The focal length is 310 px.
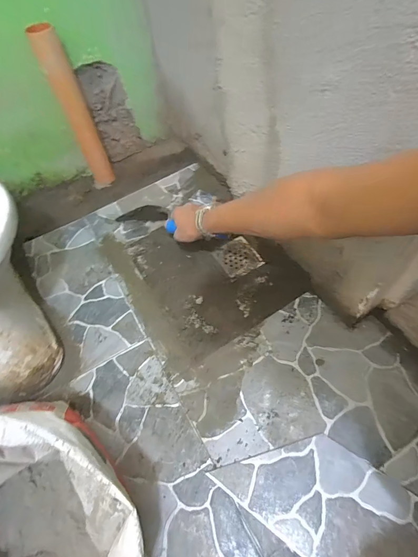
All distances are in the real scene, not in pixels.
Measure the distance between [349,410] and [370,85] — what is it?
1.554ft

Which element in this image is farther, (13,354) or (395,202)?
(13,354)

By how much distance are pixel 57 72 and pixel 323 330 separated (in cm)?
74.5

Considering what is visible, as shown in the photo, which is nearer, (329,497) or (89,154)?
(329,497)

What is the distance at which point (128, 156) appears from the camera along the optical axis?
0.915 m

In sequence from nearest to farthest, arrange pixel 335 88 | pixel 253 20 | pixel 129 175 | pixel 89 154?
pixel 335 88, pixel 253 20, pixel 89 154, pixel 129 175

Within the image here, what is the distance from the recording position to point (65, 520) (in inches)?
18.45

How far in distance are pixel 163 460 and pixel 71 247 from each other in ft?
1.696

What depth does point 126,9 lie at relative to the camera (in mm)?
668

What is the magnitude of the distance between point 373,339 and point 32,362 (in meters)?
0.621

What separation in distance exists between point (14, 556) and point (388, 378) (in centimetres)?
63.5

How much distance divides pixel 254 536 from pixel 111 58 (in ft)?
3.213

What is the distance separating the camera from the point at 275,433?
51.7 cm

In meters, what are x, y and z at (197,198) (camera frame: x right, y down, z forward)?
(-0.031, -0.207, 0.805)

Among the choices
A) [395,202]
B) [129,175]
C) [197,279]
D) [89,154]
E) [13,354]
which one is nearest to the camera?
[395,202]

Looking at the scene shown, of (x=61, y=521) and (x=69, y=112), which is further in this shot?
(x=69, y=112)

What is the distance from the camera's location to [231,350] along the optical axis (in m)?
0.595

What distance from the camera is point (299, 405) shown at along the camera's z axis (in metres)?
0.536

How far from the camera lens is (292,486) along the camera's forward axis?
473 mm

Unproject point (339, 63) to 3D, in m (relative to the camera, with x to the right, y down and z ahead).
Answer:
(0.148, -0.244, 0.353)

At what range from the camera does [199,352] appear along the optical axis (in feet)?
1.975

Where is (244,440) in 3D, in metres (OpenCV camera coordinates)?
(0.058, 0.269, 0.516)

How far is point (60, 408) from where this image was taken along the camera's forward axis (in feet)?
1.804
